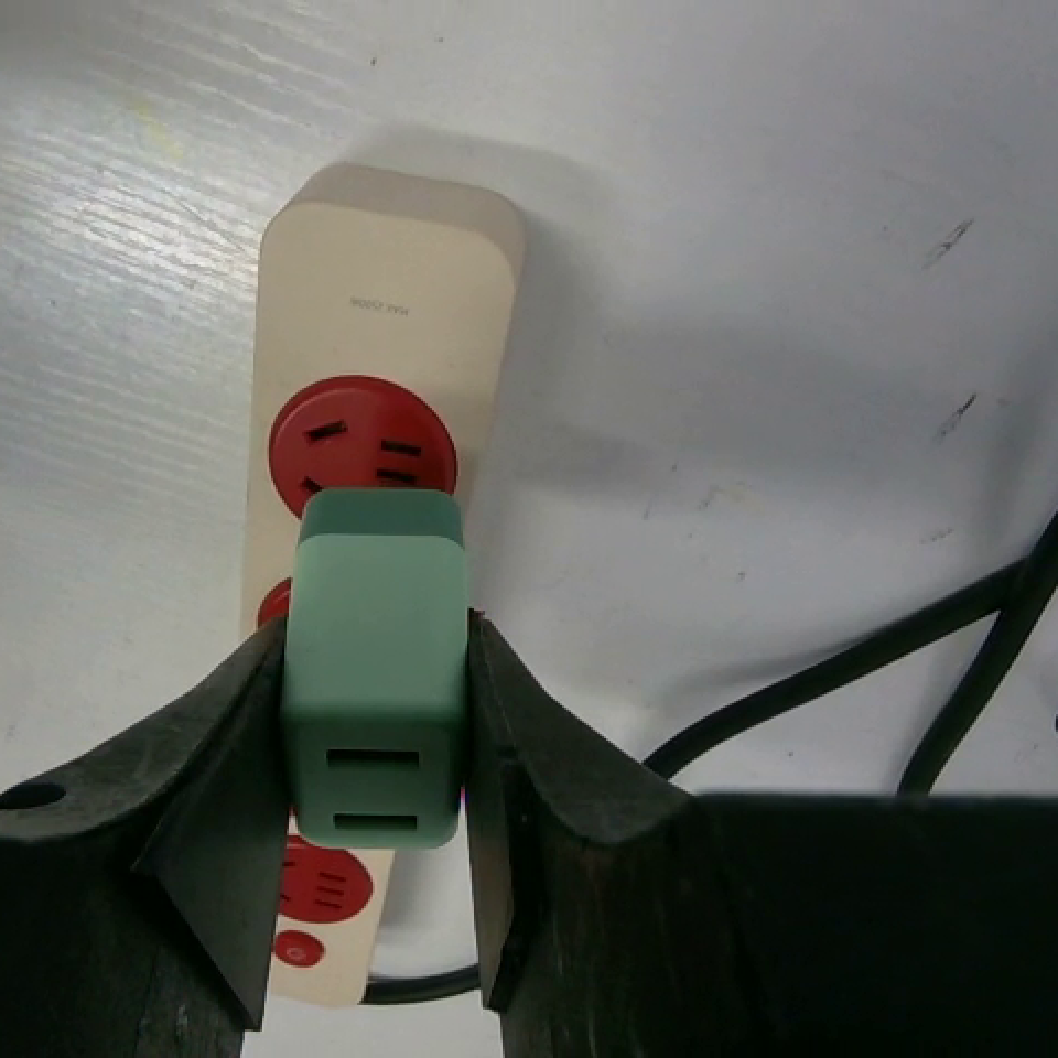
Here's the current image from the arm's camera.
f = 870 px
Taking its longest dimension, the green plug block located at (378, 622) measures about 5.5 cm.
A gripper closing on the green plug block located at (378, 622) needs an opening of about 2.5 cm.
